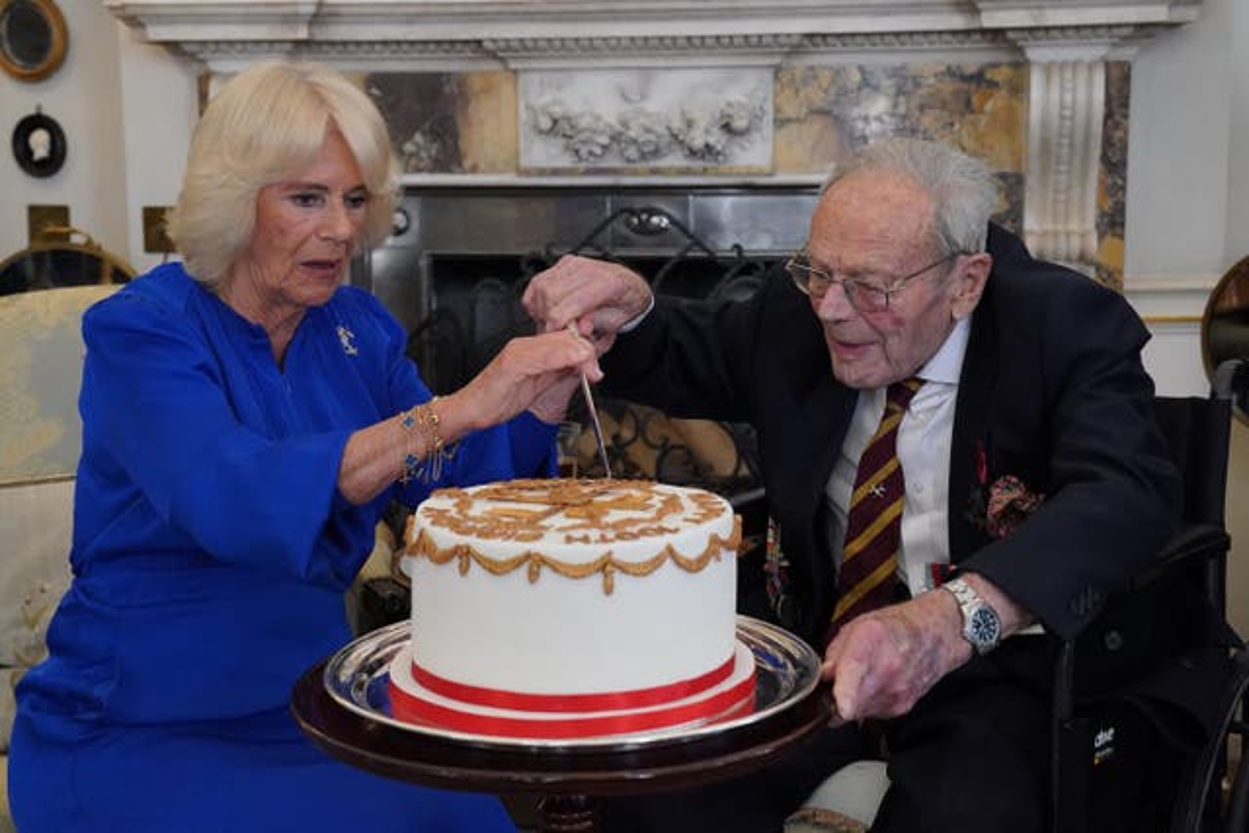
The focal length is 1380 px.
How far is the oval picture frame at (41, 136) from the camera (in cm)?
439.5
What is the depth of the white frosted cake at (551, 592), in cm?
117.9
